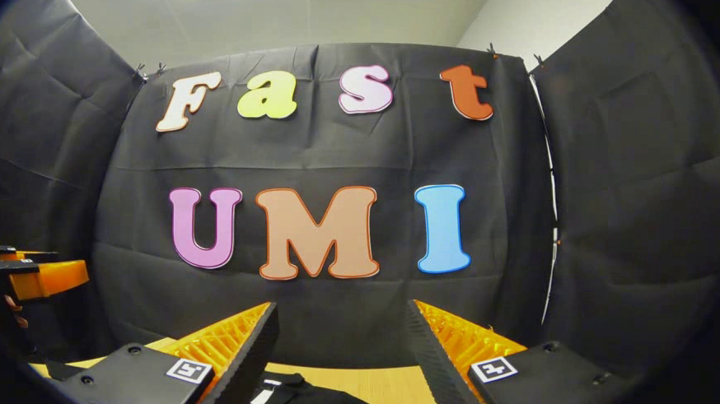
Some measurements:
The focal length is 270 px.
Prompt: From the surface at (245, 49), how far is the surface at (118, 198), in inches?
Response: 78.1 in

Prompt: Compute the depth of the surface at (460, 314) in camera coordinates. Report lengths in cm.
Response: 68.6 cm

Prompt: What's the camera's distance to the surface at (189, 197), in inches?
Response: 30.5 in

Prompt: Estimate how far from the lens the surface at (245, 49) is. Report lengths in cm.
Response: 197.2 cm

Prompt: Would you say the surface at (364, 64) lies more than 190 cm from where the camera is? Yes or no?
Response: no

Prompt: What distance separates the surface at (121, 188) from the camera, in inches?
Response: 31.4 in

